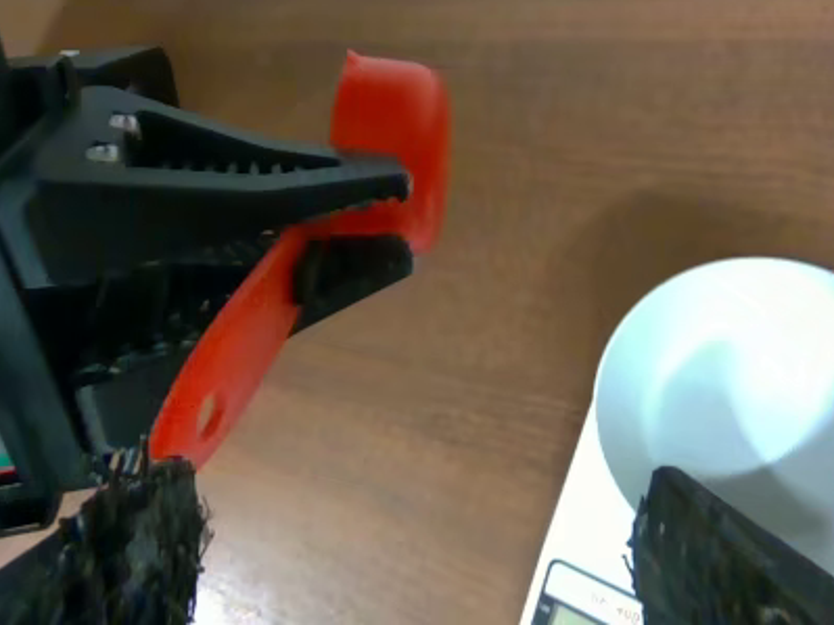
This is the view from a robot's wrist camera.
Horizontal centring requires the white bowl at <768, 391> to move toward the left.
The scale at <582, 594> is the target; the vertical direction the white bowl at <768, 391> needs to travel in the image is down.
In the image, the sideways direction away from the scale at <582, 594> for the gripper is left.
